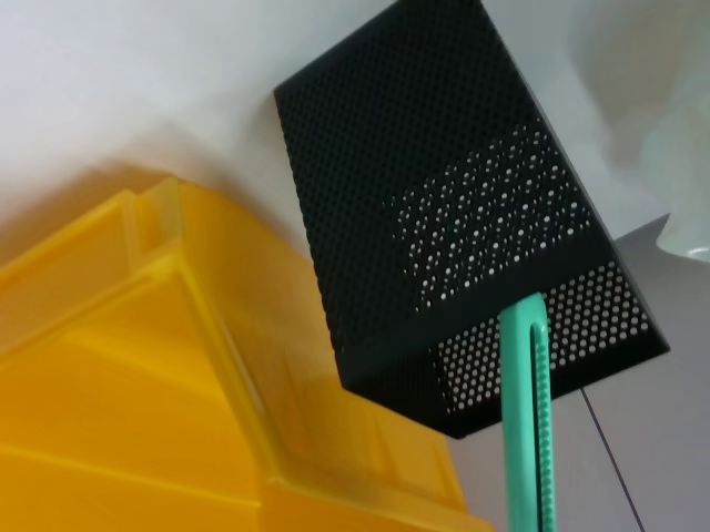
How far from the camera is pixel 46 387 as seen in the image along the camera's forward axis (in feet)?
0.93

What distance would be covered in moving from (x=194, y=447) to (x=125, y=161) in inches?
6.84

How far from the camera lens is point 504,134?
166 millimetres

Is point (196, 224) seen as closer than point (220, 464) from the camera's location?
Yes

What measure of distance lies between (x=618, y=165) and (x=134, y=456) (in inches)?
10.00

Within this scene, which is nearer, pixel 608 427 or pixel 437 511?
pixel 437 511

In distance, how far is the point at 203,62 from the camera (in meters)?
0.21

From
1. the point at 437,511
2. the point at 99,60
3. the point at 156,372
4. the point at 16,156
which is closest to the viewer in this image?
the point at 99,60

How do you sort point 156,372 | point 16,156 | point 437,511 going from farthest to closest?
point 156,372, point 437,511, point 16,156

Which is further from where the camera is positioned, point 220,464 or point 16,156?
point 220,464

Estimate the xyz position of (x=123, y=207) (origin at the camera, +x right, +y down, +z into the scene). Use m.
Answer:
(-0.073, -0.018, 0.206)

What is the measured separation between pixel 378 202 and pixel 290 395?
72 millimetres

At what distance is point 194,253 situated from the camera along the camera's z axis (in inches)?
7.69

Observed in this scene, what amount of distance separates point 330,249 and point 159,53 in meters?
0.08

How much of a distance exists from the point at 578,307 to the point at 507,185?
0.07 m

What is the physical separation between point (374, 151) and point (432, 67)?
0.03 metres

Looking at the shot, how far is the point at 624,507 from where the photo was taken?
333 millimetres

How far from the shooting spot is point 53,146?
0.22m

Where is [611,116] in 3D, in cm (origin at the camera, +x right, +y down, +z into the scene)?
(9.9, -6.0, 26.8)

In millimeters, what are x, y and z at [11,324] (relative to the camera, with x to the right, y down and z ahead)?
(-111, 18, 215)

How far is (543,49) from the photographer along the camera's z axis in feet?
0.77

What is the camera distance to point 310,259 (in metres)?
0.30

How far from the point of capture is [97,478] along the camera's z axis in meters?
0.29
